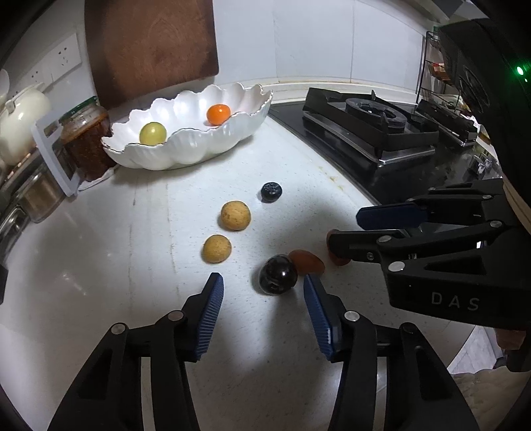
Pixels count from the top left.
I'd like to know the width of the dark plum near (277, 277). Give it in inches. Answer: 1.1 in
Tell me the distance from the viewpoint to the yellow-green fruit near (153, 133). Give it in inches. Answer: 10.1 in
please estimate depth for the white scalloped bowl
Give it in inches. Answer: 7.7 in
Between the white scalloped bowl near (194, 141) and the dark plum near (277, 277), what's the distance? Give it in inches. Answer: 6.4 in
Need depth of the dark plum near (277, 277) from the camera. Give it in inches. Answer: 5.0 in
